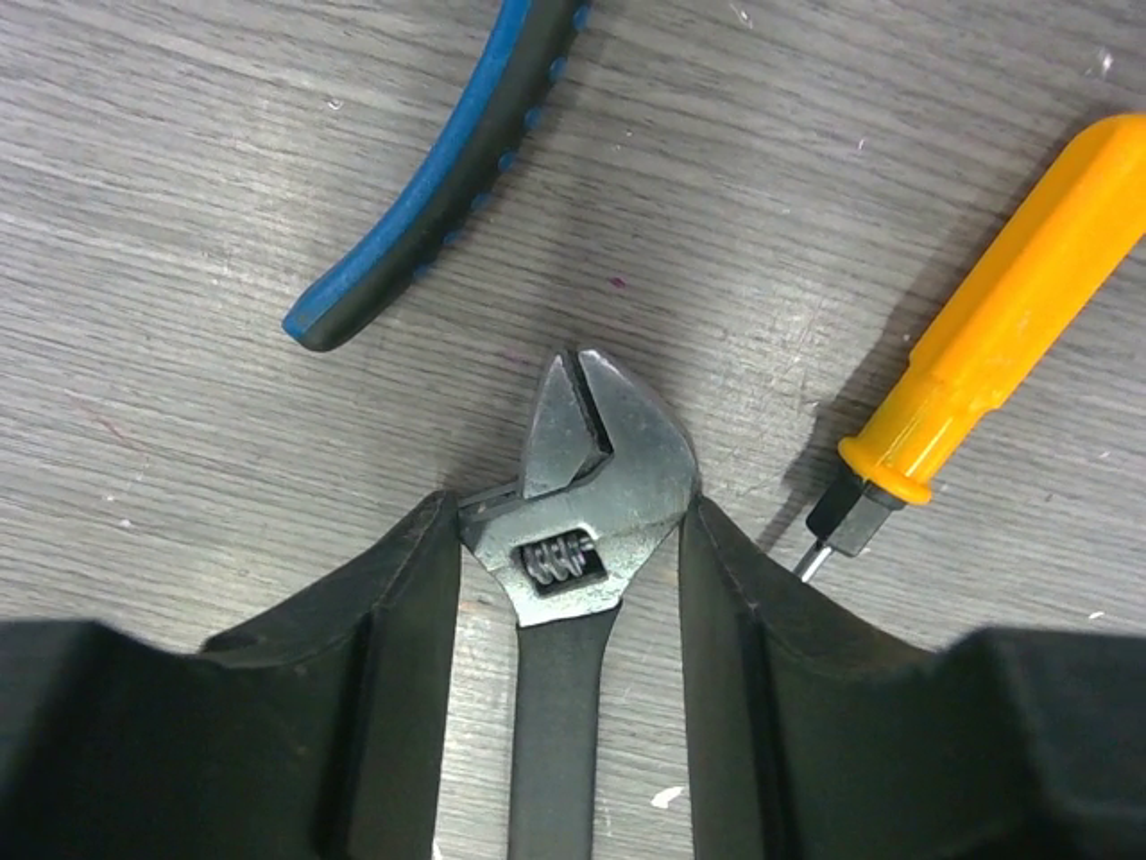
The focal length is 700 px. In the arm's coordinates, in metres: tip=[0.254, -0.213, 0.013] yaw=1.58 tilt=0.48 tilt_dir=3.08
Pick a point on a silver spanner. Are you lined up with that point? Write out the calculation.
Silver spanner: at (606, 484)
Going straight down, the gripper lands at: (563, 512)
Offset right in the picture ≈ 0.008 m
Offset up in the picture ≈ 0.011 m
Picture right, in the arm's axes = (cos(yaw), sin(yaw)) = (cos(1.58), sin(1.58)) = (-0.009, 1.000)
Picture up, in the arm's axes = (-sin(yaw), cos(yaw)) = (-1.000, -0.009)
Move = offset right × picture right + offset up × picture up = 0.008 × (-0.009, 1.000) + 0.011 × (-1.000, -0.009) = (-0.011, 0.008) m
New position = tip + move = (0.254, -0.213) + (-0.011, 0.008) = (0.243, -0.205) m
Length of the move = √((-0.011)² + 0.008²) = 0.014 m
Lined up (within 0.02 m)? 0.014 < 0.02, so yes
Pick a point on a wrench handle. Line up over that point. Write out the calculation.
Wrench handle: at (559, 653)
Going straight down, the gripper lands at: (563, 512)
Offset right in the picture ≈ 0.000 m
Offset up in the picture ≈ -0.033 m
Picture right, in the arm's axes = (cos(yaw), sin(yaw)) = (cos(1.58), sin(1.58)) = (-0.009, 1.000)
Picture up, in the arm's axes = (-sin(yaw), cos(yaw)) = (-1.000, -0.009)
Move = offset right × picture right + offset up × picture up = 0.000 × (-0.009, 1.000) + (-0.033) × (-1.000, -0.009) = (0.033, 0.000) m
New position = tip + move = (0.254, -0.213) + (0.033, 0.000) = (0.287, -0.213) m
Length of the move = √(0.033² + 0.000²) = 0.033 m
Lined up before the move (within 0.02 m)? 0.033 ≥ 0.02, so no
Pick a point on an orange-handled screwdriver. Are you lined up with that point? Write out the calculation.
Orange-handled screwdriver: at (1080, 223)
Going straight down, the gripper lands at: (563, 512)
Offset right in the picture ≈ 0.084 m
Offset up in the picture ≈ 0.062 m
Picture right, in the arm's axes = (cos(yaw), sin(yaw)) = (cos(1.58), sin(1.58)) = (-0.009, 1.000)
Picture up, in the arm's axes = (-sin(yaw), cos(yaw)) = (-1.000, -0.009)
Move = offset right × picture right + offset up × picture up = 0.084 × (-0.009, 1.000) + 0.062 × (-1.000, -0.009) = (-0.063, 0.083) m
New position = tip + move = (0.254, -0.213) + (-0.063, 0.083) = (0.191, -0.130) m
Length of the move = √((-0.063)² + 0.083²) = 0.104 m
Lined up (within 0.02 m)? 0.104 ≥ 0.02, so no
